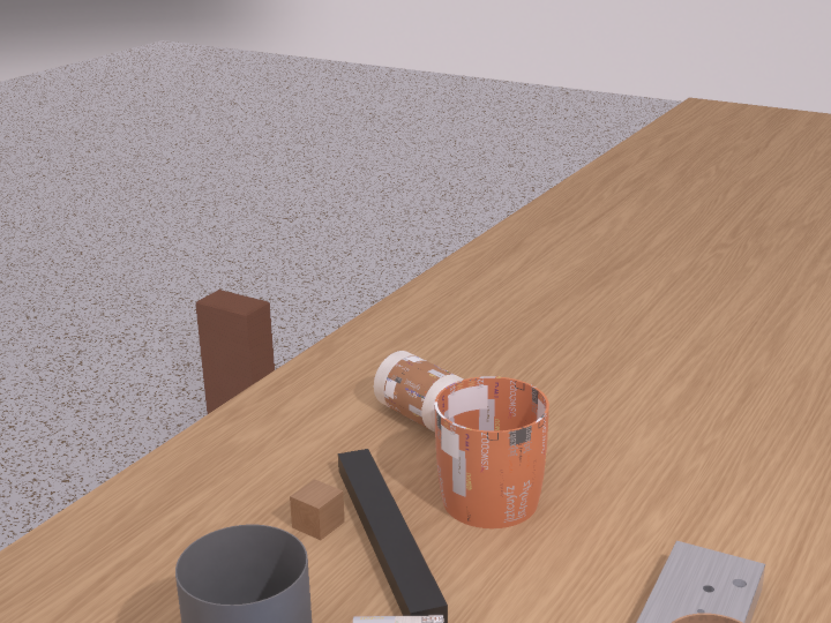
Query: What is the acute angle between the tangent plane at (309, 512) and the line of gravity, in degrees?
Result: 1
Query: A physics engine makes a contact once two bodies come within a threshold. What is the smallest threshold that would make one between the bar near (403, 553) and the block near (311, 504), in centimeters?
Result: 1.3
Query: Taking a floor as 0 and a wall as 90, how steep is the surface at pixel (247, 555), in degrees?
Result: 90
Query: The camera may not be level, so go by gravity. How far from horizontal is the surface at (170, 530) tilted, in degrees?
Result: 0
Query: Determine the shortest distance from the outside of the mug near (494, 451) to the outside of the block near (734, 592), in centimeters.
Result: 11.7
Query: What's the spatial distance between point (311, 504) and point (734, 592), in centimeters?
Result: 32.2
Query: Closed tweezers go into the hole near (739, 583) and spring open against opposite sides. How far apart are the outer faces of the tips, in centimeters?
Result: 1.0
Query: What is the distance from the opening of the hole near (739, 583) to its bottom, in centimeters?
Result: 0.6
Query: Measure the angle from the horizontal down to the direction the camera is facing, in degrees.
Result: 25
